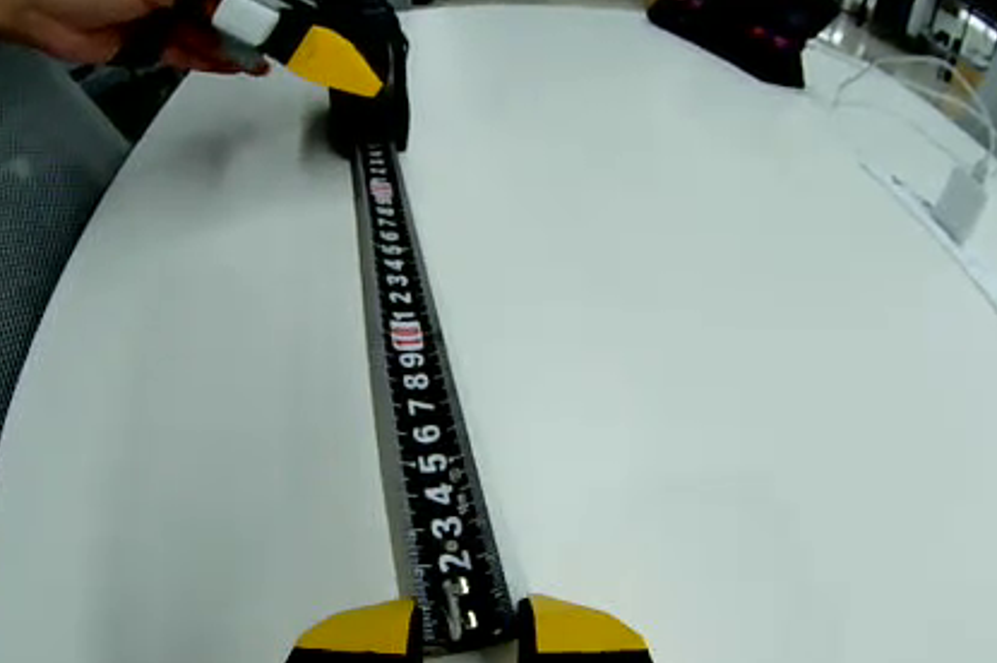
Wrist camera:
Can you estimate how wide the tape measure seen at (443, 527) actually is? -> 26 mm
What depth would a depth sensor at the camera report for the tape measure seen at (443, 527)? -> 131 mm
